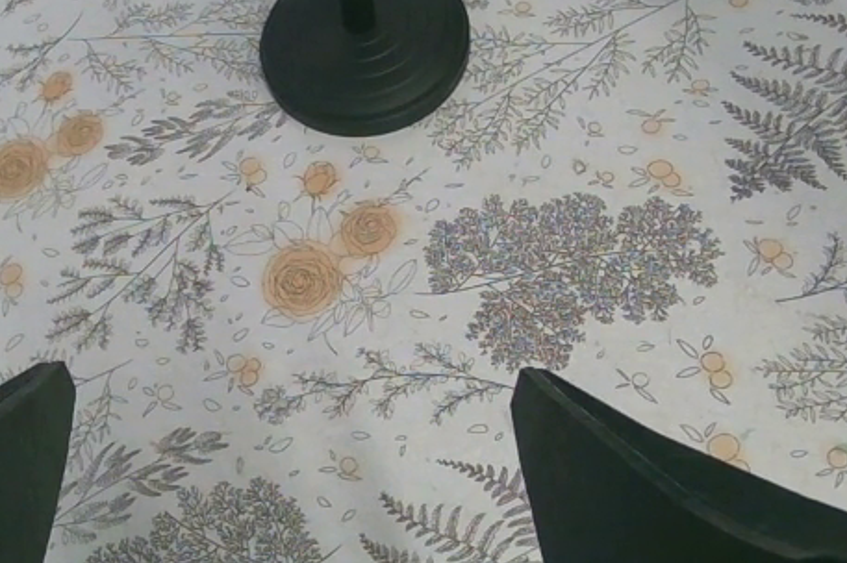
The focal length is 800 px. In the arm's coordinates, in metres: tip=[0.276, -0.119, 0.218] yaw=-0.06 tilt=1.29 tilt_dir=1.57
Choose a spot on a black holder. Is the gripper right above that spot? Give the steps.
Black holder: at (366, 25)
Spot straight below the gripper: (389, 523)
Gap right in the picture ≈ -0.002 m
Gap up in the picture ≈ 0.243 m
Picture right, in the arm's axes = (cos(yaw), sin(yaw)) = (cos(-0.06), sin(-0.06)) = (0.998, -0.060)
Picture up, in the arm's axes = (-sin(yaw), cos(yaw)) = (0.060, 0.998)
Move = gap right * picture right + gap up * picture up = -0.002 * (0.998, -0.060) + 0.243 * (0.060, 0.998) = (0.013, 0.243) m
Goal = tip + move = (0.276, -0.119) + (0.013, 0.243) = (0.289, 0.124) m
Length of the move = sqrt(0.013^2 + 0.243^2) = 0.243 m
Lined up (within 0.02 m)? 0.243 >= 0.02, so no
